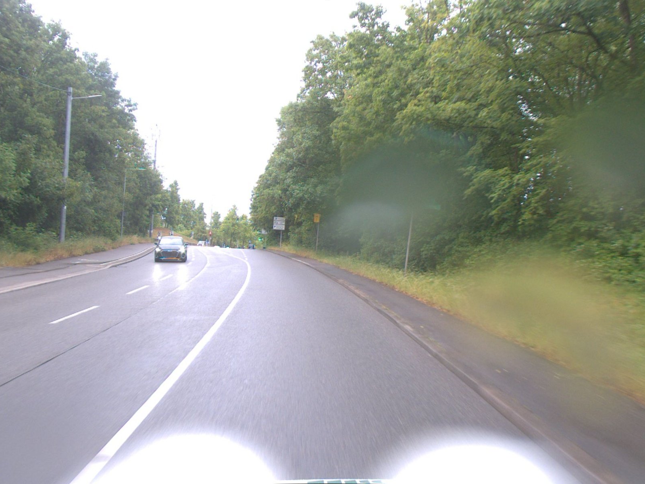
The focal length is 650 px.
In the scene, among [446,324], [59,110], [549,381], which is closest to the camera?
[549,381]

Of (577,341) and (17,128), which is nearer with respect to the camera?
(577,341)

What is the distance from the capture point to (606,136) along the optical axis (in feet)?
57.6

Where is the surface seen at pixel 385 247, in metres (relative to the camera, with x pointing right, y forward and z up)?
(3.05, 31.64, -0.25)

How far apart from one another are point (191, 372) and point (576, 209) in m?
13.5

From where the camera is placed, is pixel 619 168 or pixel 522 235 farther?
pixel 522 235

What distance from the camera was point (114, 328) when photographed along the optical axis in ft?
35.9

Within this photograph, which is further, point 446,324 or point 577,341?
point 446,324

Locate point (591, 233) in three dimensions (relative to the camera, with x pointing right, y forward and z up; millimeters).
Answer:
(7261, 17547, 218)

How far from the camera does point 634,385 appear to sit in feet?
21.1

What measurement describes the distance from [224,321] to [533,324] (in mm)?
5499

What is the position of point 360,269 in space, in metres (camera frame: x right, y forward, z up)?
(1.63, 27.78, -1.10)

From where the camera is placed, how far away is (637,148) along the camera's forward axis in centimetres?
1546

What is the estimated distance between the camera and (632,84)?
15.5 meters

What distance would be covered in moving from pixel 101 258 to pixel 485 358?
32.6 meters

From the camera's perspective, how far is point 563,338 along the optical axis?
27.2ft

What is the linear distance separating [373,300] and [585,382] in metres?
8.90

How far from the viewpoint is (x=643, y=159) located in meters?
16.6

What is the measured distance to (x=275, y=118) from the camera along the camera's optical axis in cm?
7338

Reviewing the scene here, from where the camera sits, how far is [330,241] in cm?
5146

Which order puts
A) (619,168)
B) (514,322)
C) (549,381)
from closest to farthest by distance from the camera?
(549,381)
(514,322)
(619,168)

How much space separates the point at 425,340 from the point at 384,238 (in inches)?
821

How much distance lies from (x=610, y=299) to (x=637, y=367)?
7.10m
